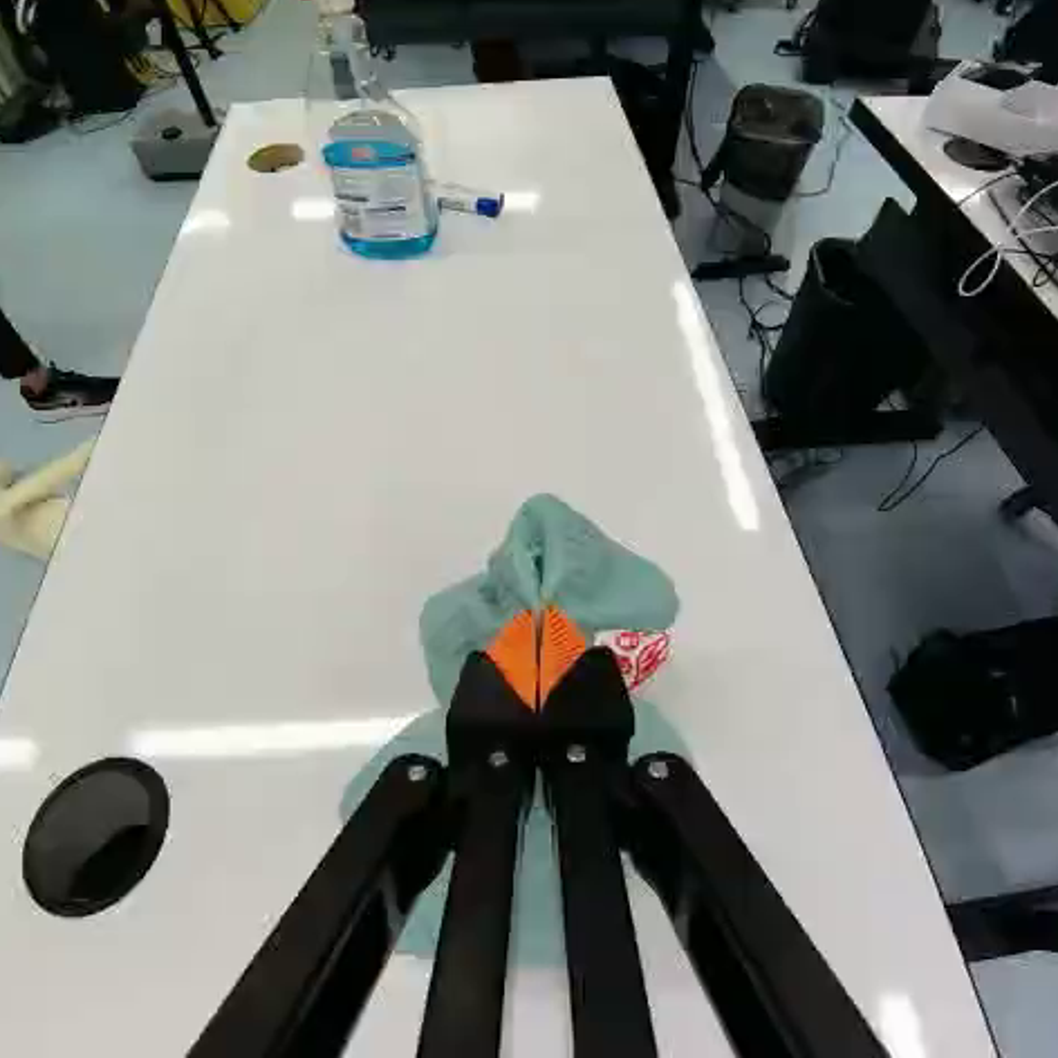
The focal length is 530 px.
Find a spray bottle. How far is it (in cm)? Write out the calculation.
Pixel: (382, 171)
Endpoints: (313, 134), (404, 109)
Apparent size = √((404 − 313)² + (134 − 109)²) = 94 px
True size ≈ 9.3 cm
Distance = focal length × true size / apparent size = 530 × 9.3 / 94 = 52.4 cm
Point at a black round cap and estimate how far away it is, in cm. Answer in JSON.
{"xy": [95, 834], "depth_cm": 32.7}
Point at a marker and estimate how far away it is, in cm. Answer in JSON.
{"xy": [471, 200], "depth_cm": 66.4}
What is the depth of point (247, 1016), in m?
0.08
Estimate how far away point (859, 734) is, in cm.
35.4
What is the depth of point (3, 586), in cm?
123.1
